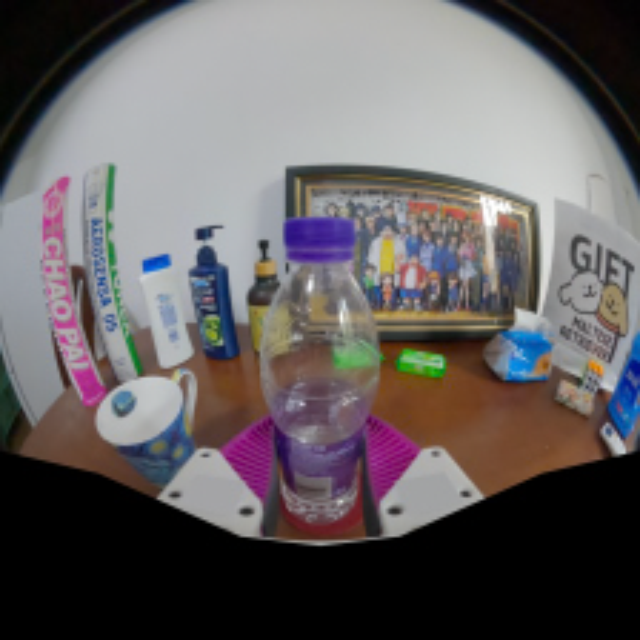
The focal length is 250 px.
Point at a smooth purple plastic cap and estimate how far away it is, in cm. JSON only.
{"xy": [321, 241], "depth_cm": 8.7}
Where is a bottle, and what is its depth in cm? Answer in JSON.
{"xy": [321, 387], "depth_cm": 9.0}
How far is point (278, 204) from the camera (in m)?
0.49
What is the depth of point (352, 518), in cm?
16.9
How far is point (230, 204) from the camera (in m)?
0.49
